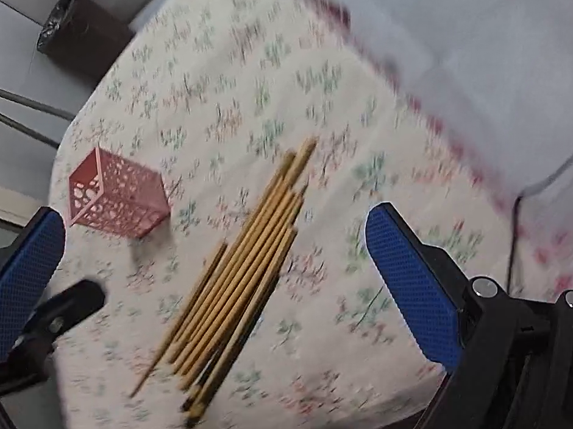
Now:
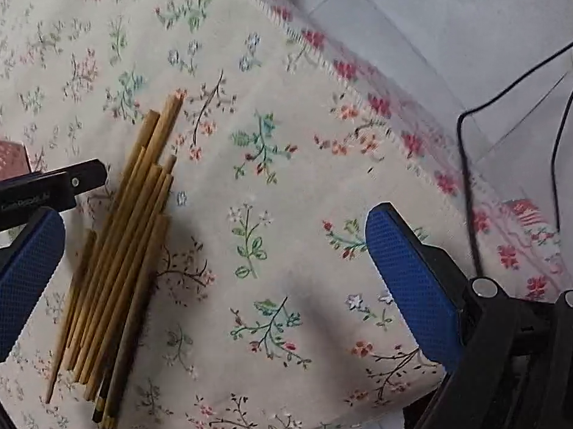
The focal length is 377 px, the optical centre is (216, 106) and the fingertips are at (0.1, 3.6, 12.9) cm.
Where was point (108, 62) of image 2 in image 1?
[252, 113]
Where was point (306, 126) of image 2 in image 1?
[405, 164]
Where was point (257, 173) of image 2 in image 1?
[369, 197]
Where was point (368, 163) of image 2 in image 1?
[446, 189]
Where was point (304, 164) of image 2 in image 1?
[402, 190]
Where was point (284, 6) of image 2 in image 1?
[395, 81]
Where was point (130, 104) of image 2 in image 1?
[271, 145]
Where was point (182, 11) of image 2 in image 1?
[318, 79]
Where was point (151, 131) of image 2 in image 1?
[288, 166]
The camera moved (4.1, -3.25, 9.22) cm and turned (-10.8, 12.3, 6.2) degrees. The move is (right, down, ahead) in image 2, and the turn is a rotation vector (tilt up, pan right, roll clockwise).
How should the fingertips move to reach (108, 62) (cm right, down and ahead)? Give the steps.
Match in image 1: (252, 113)
Lens distortion: too large to triangulate
Depth ≈ 31.7 cm
Right of the camera ≈ -9.4 cm
Down from the camera ≈ -3.9 cm
Offset = (right, down, depth) - fingertips = (-9.4, -3.9, 31.7) - (0.1, 3.6, 12.9) = (-9.5, -7.5, 18.8) cm
Between the fingers? no
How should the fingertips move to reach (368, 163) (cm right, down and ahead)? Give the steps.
Match in image 1: (446, 189)
Lens distortion: too large to triangulate
Depth ≈ 18.1 cm
Right of the camera ≈ 7.8 cm
Down from the camera ≈ 2.9 cm
Offset = (right, down, depth) - fingertips = (7.8, 2.9, 18.1) - (0.1, 3.6, 12.9) = (7.7, -0.7, 5.2) cm
Between the fingers? no
